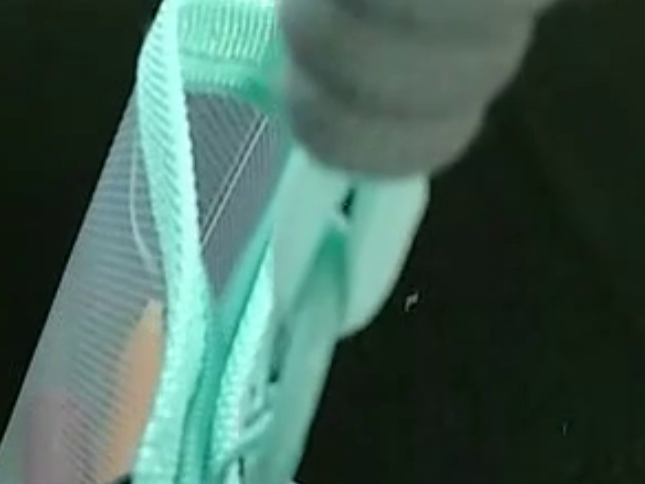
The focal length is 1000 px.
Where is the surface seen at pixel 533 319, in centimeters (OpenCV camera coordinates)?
(7.0, 2.6, 33.7)

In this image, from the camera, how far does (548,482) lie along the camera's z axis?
12.29 inches

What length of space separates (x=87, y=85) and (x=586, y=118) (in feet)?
0.590

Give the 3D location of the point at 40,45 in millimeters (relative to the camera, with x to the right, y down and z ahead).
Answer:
(-97, -67, 346)

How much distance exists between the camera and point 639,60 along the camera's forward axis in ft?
1.310

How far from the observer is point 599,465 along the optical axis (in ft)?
1.046

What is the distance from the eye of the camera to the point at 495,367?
32.6cm

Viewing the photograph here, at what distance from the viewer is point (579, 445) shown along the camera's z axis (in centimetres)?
32.0

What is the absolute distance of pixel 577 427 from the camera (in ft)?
1.059

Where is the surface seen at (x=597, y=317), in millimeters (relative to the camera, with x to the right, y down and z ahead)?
(92, 25, 343)

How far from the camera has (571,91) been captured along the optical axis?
0.385 metres

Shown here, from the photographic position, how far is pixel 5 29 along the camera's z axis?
34.5cm

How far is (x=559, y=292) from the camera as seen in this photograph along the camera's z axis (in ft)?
1.130
